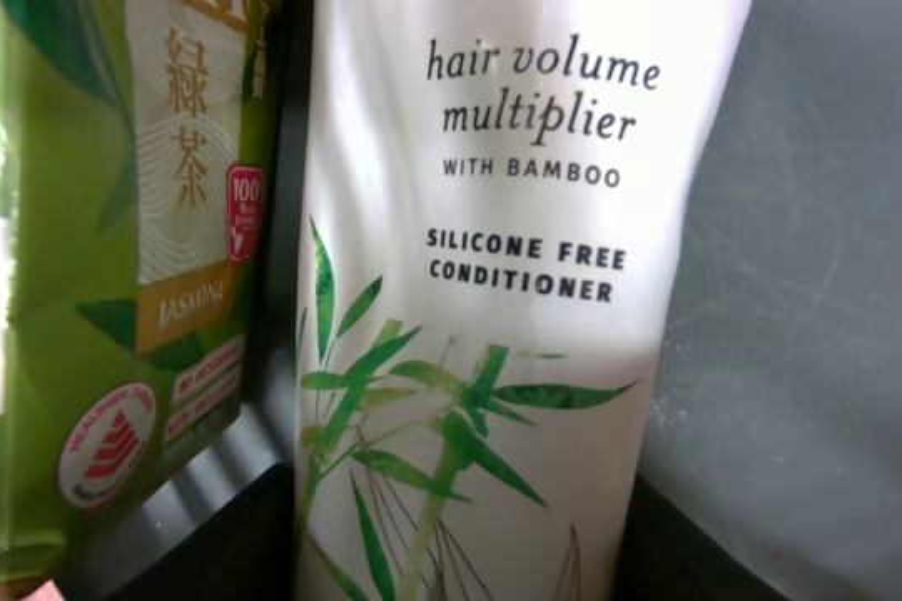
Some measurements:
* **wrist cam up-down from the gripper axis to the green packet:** up 2.6 in
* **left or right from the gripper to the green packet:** left
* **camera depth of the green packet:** 2.1 in
